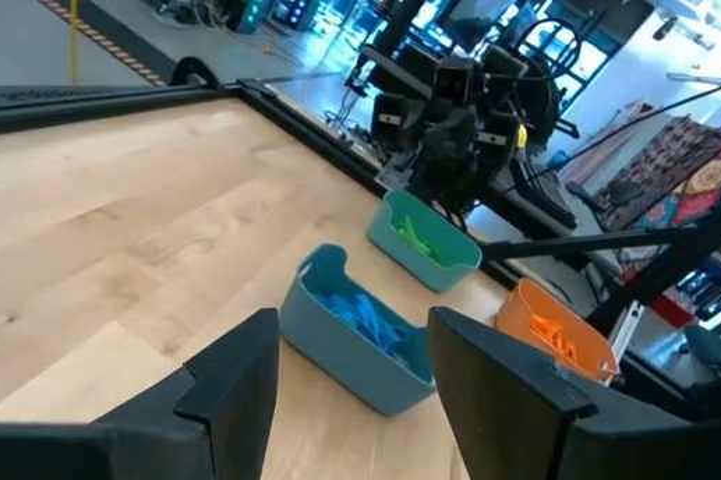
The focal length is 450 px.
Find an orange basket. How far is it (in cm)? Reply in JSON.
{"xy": [547, 323], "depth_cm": 65.1}
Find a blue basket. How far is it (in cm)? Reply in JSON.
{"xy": [392, 381], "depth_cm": 35.6}
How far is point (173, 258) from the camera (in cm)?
39.7
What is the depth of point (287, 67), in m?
4.724
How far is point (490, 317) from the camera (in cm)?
64.1
